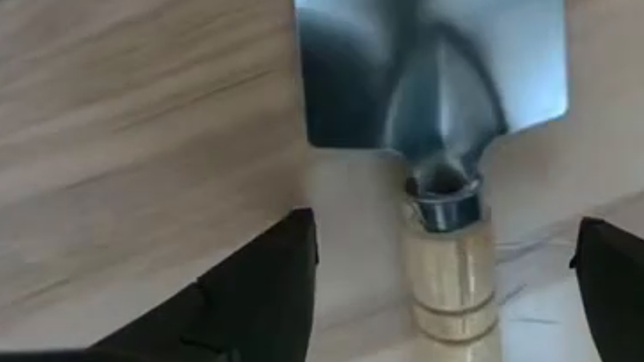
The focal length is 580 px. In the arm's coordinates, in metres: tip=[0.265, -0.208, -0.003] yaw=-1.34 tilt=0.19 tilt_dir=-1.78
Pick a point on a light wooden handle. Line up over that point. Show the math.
Light wooden handle: at (453, 338)
Spot straight below the gripper: (454, 229)
Error right in the picture ≈ 0.001 m
Error up in the picture ≈ -0.028 m
Picture right, in the arm's axes = (cos(yaw), sin(yaw)) = (cos(-1.34), sin(-1.34)) = (0.229, -0.973)
Picture up, in the arm's axes = (-sin(yaw), cos(yaw)) = (0.973, 0.229)
Move = error right · picture right + error up · picture up = 0.001 · (0.229, -0.973) + (-0.028) · (0.973, 0.229) = (-0.027, -0.007) m
Goal = tip + move = (0.265, -0.208) + (-0.027, -0.007) = (0.238, -0.215) m
Distance to move = √((-0.027)² + (-0.007)²) = 0.028 m
Lined up before moving (within 0.02 m)? 0.028 ≥ 0.02, so no
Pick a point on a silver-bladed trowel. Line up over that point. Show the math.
Silver-bladed trowel: at (433, 18)
Spot straight below the gripper: (454, 229)
Error right in the picture ≈ -0.003 m
Error up in the picture ≈ 0.041 m
Picture right, in the arm's axes = (cos(yaw), sin(yaw)) = (cos(-1.34), sin(-1.34)) = (0.229, -0.973)
Picture up, in the arm's axes = (-sin(yaw), cos(yaw)) = (0.973, 0.229)
Move = error right · picture right + error up · picture up = -0.003 · (0.229, -0.973) + 0.041 · (0.973, 0.229) = (0.039, 0.012) m
Goal = tip + move = (0.265, -0.208) + (0.039, 0.012) = (0.304, -0.196) m
Distance to move = √(0.039² + 0.012²) = 0.041 m
Lined up before moving (within 0.02 m)? 0.041 ≥ 0.02, so no
